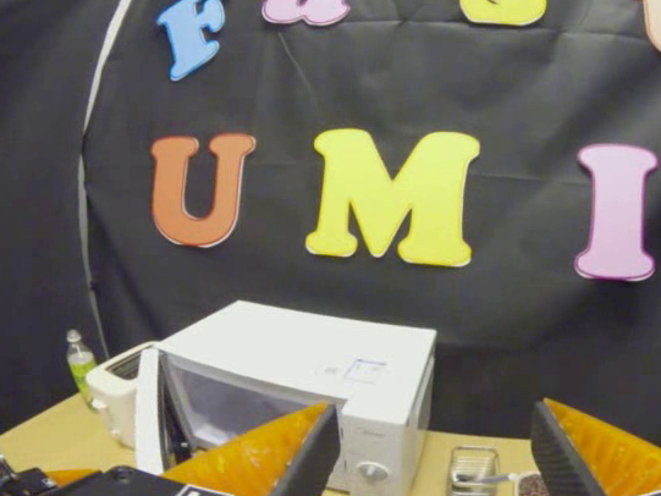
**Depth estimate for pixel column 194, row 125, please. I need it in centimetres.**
81.6 centimetres

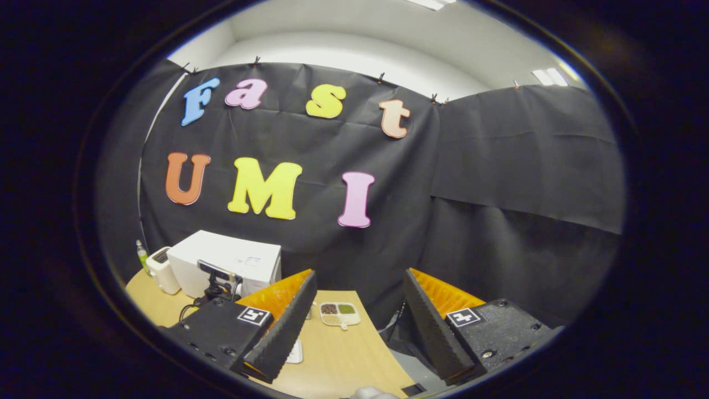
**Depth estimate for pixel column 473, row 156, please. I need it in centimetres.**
75.4 centimetres

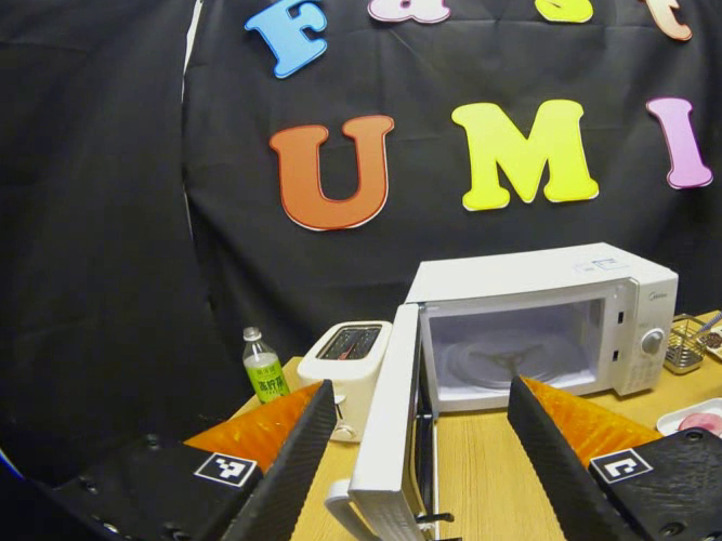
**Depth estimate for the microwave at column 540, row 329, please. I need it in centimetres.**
60.1 centimetres

